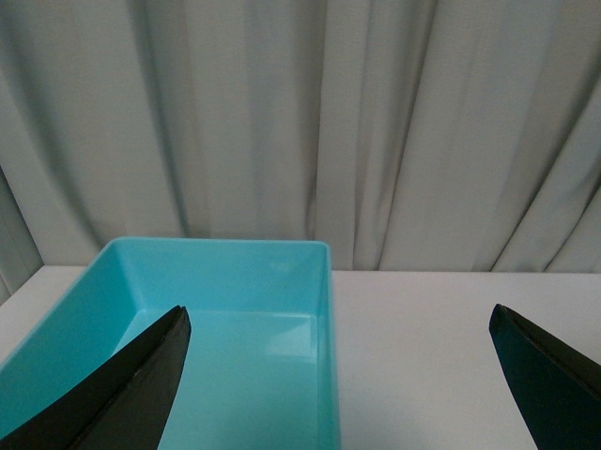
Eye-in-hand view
1. Checking: how far is the surface at (537, 257) from my camera right now?
A. 30.1 cm B. 92.7 cm C. 52.8 cm D. 162.6 cm
C
2. what depth is the surface at (485, 91) at
A. 38.5 cm B. 65.1 cm
A
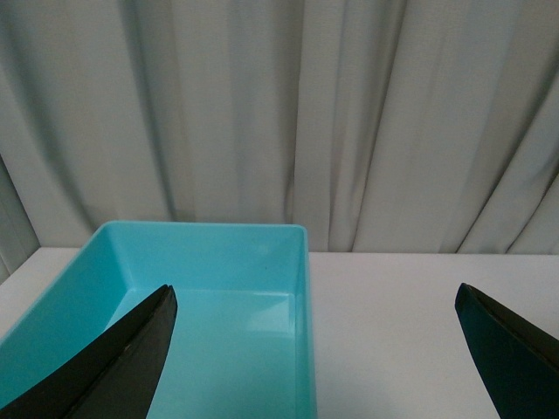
3. Checking: how far is the surface at (408, 161) from my camera right now?
A. 92.3 cm B. 43.8 cm
B
4. what depth is the surface at (263, 176) at
A. 18.2 cm B. 29.0 cm C. 46.1 cm D. 73.3 cm
C
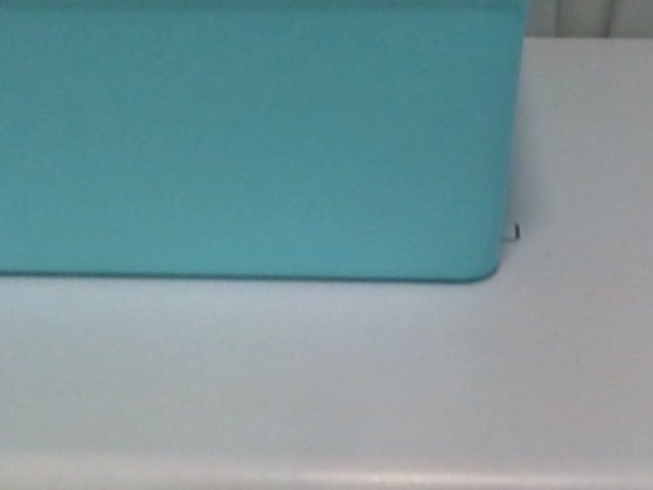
5. Checking: how far is the teal bin at (170, 90) from my camera right now?
A. 28.7 cm B. 20.1 cm
A
6. what depth is the surface at (486, 261) at
A. 31.4 cm B. 17.8 cm
A
